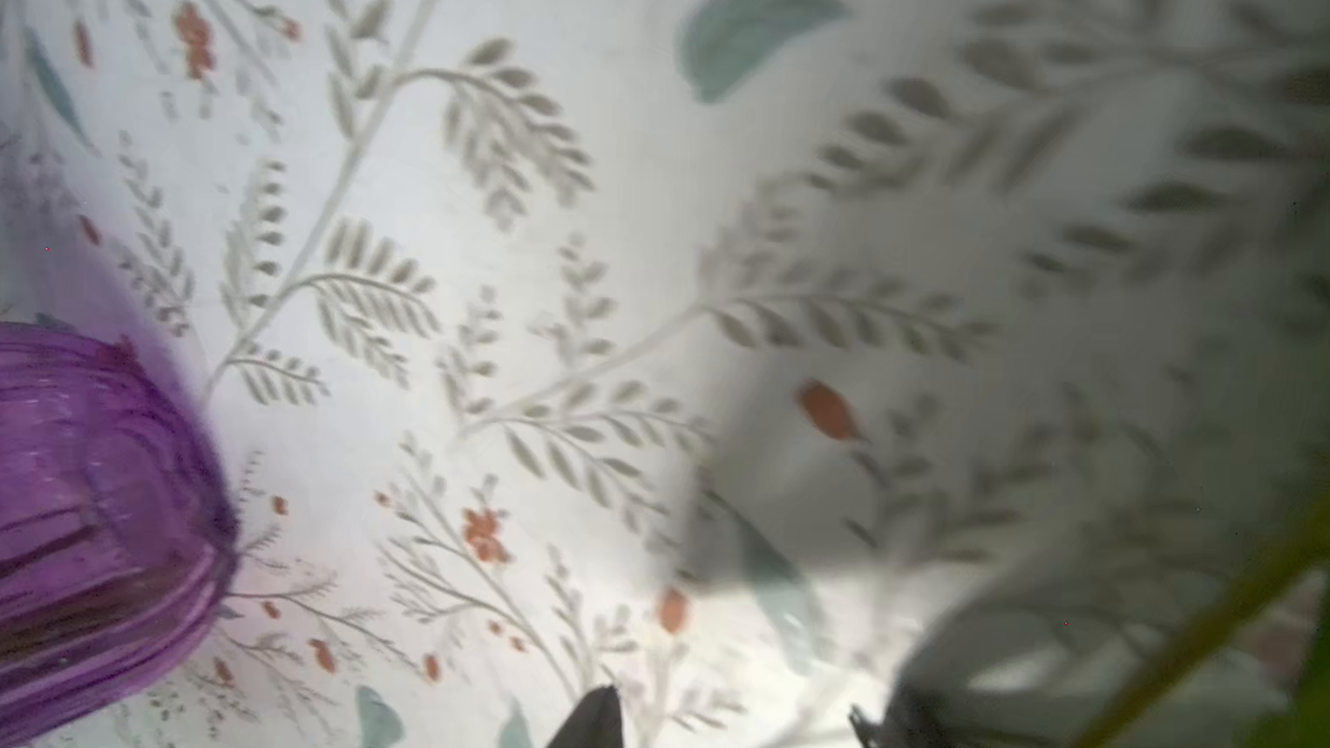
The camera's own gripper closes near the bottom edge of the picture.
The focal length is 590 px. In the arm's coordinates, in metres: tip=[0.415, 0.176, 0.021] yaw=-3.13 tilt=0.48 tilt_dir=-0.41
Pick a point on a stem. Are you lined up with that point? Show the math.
Stem: pixel (1217, 630)
Where the gripper would land: (773, 675)
Offset right in the picture ≈ 0.059 m
Offset up in the picture ≈ 0.028 m
Picture right, in the arm's axes = (cos(yaw), sin(yaw)) = (cos(-3.13), sin(-3.13)) = (-1.000, -0.012)
Picture up, in the arm's axes = (-sin(yaw), cos(yaw)) = (0.012, -1.000)
Move = offset right · picture right + offset up · picture up = 0.059 · (-1.000, -0.012) + 0.028 · (0.012, -1.000) = (-0.059, -0.029) m
New position = tip + move = (0.415, 0.176) + (-0.059, -0.029) = (0.356, 0.147) m
Distance to move = √((-0.059)² + (-0.029)²) = 0.066 m
Lined up (within 0.02 m)? 0.066 ≥ 0.02, so no
